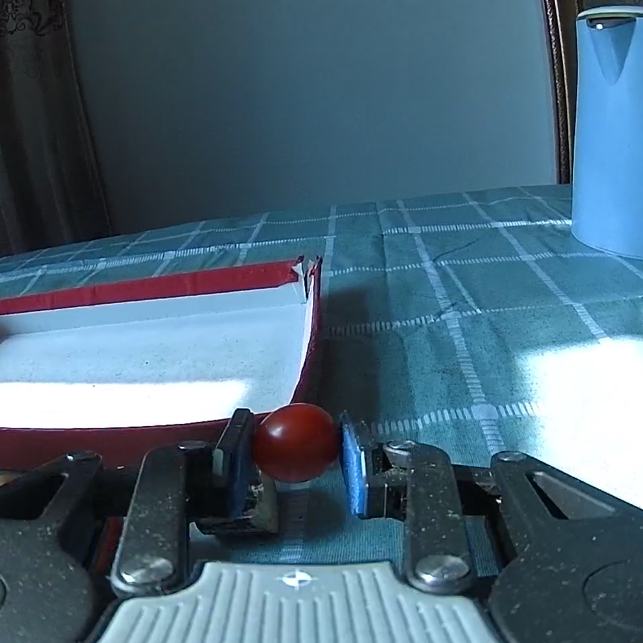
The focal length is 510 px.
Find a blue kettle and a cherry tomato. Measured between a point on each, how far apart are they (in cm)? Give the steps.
Blue kettle: pixel (638, 140), depth ≈ 34.9 cm
Cherry tomato: pixel (295, 443), depth ≈ 12.9 cm
Offset in the image plane ≈ 35.0 cm
Depth offset = 34.9 - 12.9 = 22.0 cm
Distance = √(offset in the image plane² + depth offset²) = √(35.0² + 22.0²) = 41.3 cm
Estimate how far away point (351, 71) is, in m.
1.053
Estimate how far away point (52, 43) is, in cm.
120.9
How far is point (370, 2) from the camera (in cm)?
96.9
